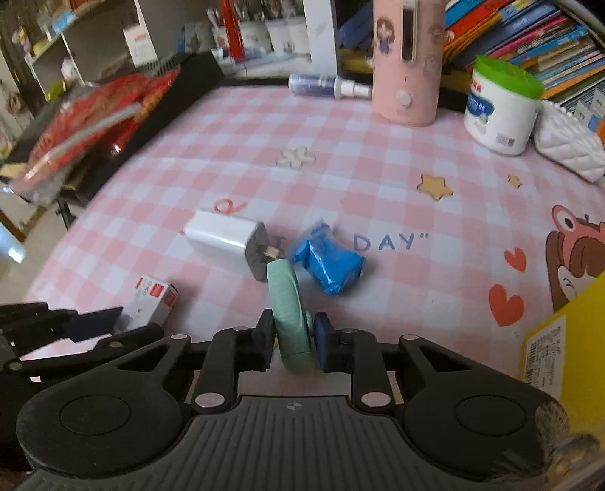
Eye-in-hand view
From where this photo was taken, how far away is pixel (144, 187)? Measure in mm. 294
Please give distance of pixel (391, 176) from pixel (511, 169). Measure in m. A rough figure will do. 0.16
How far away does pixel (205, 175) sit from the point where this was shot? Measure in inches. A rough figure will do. 11
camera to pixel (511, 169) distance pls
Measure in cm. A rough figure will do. 24
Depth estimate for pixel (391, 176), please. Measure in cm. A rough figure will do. 25
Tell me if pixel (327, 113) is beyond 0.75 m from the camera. No.
